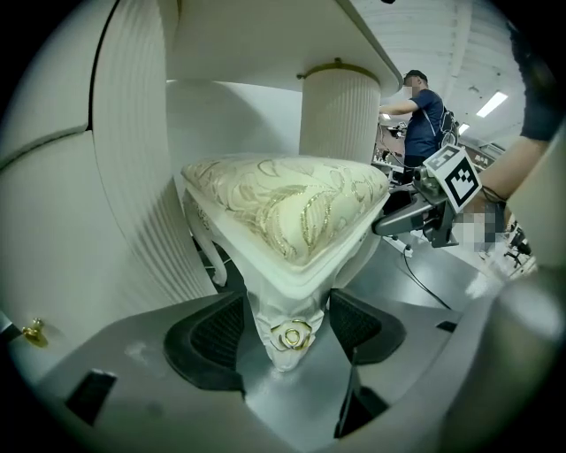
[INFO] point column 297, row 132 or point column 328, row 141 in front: point column 328, row 141
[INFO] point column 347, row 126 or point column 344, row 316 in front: point column 344, row 316
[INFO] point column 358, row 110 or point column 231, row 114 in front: point column 358, row 110
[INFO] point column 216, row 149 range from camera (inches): 18.8
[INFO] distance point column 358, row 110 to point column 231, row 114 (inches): 19.2
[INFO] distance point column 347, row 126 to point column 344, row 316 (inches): 17.9
